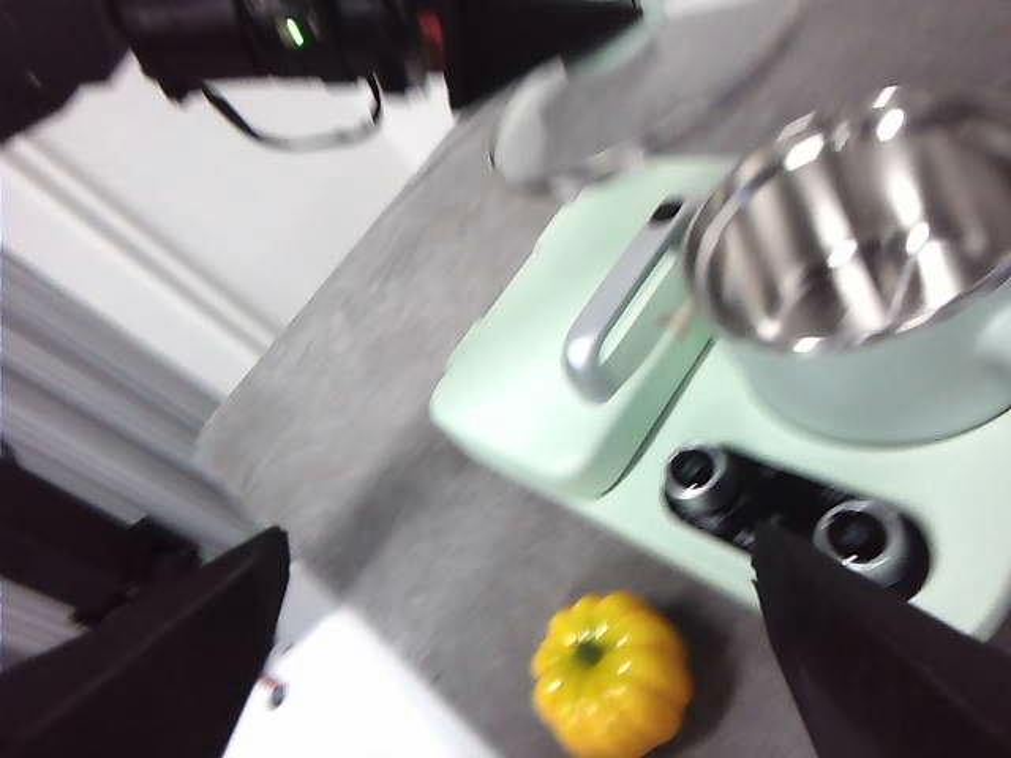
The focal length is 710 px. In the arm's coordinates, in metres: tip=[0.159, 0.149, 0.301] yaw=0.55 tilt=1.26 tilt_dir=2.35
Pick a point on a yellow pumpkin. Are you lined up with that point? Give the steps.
Yellow pumpkin: pixel (608, 667)
Going straight down, the gripper lands: below the picture
Error right in the picture ~ -0.100 m
Error up in the picture ~ 0.089 m
Picture right, in the arm's axes = (cos(yaw), sin(yaw)) = (cos(0.55), sin(0.55)) = (0.853, 0.523)
Picture up, in the arm's axes = (-sin(yaw), cos(yaw)) = (-0.523, 0.853)
Move = error right * picture right + error up * picture up = -0.100 * (0.853, 0.523) + 0.089 * (-0.523, 0.853) = (-0.132, 0.024) m
New position = tip + move = (0.159, 0.149) + (-0.132, 0.024) = (0.027, 0.173) m
Length of the move = sqrt((-0.132)**2 + 0.024**2) = 0.134 m
Lined up (within 0.02 m)? 0.134 >= 0.02, so no
